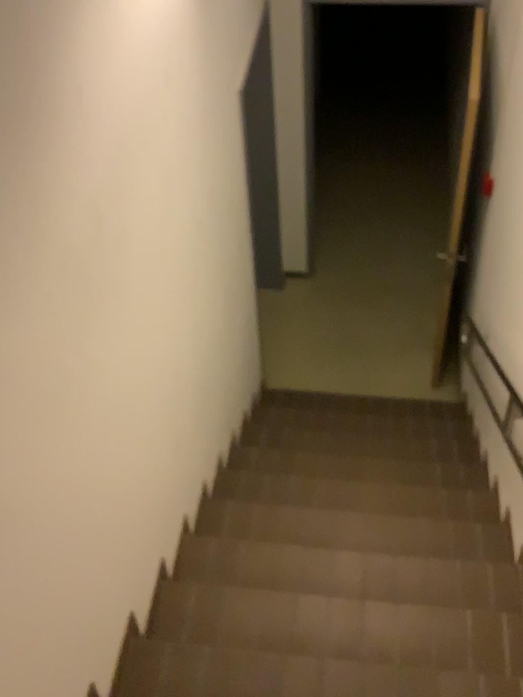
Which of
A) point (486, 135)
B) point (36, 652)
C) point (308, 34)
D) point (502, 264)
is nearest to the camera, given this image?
point (36, 652)

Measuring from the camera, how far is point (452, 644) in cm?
249

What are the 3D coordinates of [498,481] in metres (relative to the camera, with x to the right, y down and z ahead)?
(0.97, 0.54, 3.43)

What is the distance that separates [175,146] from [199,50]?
42 centimetres

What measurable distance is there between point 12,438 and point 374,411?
10.4ft

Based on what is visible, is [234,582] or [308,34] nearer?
[234,582]

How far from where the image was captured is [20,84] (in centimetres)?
145

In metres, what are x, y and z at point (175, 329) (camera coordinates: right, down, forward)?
(-0.27, -0.06, 2.67)

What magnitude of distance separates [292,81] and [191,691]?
3.40 m

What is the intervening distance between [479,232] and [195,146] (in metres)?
2.17

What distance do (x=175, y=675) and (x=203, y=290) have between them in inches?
50.6

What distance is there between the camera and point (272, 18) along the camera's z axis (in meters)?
4.41

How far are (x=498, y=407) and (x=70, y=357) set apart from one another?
2208mm

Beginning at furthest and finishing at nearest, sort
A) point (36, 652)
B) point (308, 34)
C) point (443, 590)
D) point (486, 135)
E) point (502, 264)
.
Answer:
point (308, 34), point (486, 135), point (502, 264), point (443, 590), point (36, 652)

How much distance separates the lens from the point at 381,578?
2.84 meters

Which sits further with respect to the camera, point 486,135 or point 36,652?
point 486,135

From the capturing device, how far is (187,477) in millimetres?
3048

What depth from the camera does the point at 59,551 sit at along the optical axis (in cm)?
181

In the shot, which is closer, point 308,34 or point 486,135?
point 486,135

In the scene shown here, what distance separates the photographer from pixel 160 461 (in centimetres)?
264

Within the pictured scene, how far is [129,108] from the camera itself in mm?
2078

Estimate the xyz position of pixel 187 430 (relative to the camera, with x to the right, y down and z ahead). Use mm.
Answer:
(-257, 285, 2964)

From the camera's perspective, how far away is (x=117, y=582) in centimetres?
225
